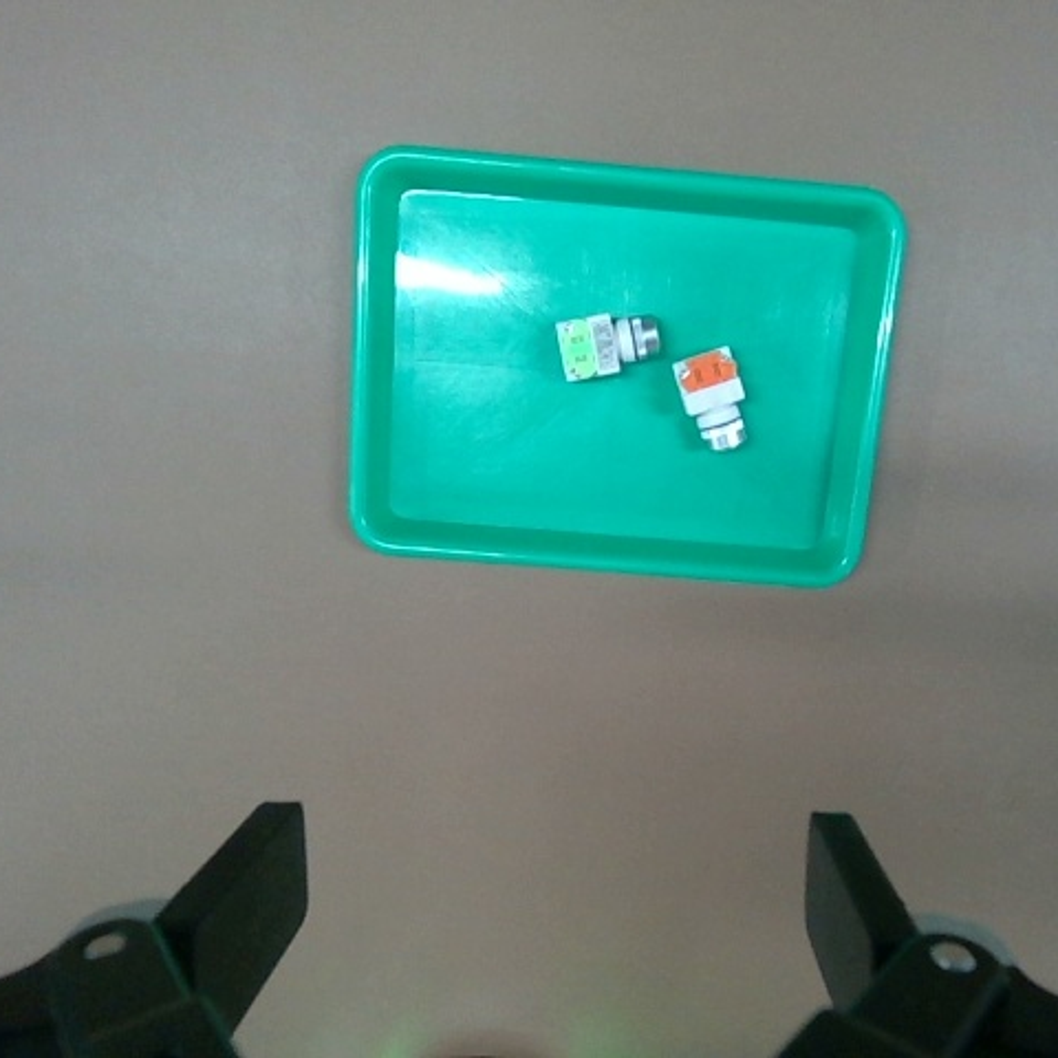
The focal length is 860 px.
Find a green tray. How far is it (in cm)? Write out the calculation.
Location: (474, 441)
Endpoints: (354, 346), (883, 392)
Apparent span = sqrt((883 - 354)**2 + (392 - 346)**2) = 531 px
True span ~ 33.7 cm
Depth = focal length * true span / apparent span = 860 * 33.7 / 531 = 54.6 cm
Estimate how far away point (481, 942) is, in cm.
64.9
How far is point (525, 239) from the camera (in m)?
0.54
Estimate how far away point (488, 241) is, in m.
0.54
